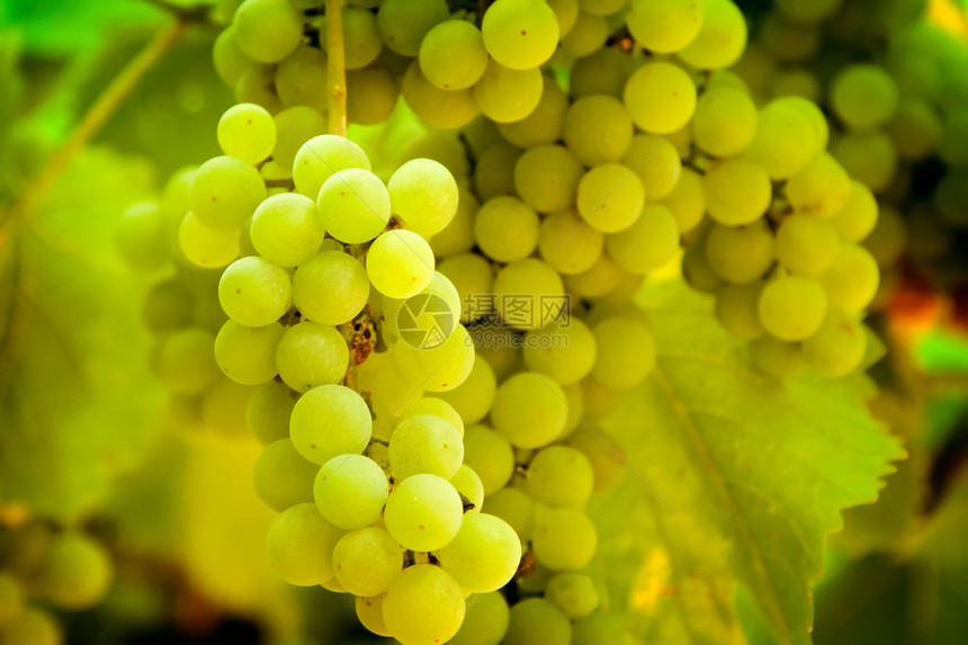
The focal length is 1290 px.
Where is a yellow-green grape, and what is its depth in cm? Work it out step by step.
Location: (302, 545)
Opposite edges: (298, 504), (306, 585)
Size in pixels = √((306 - 298)² + (585 - 504)²) = 81 px
Real size ≈ 1.4 cm
Depth = focal length × real size / size in pixels = 1290 × 1.4 / 81 = 22.3 cm
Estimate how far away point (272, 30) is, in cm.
27.0
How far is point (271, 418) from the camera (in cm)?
24.4
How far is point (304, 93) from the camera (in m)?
0.275
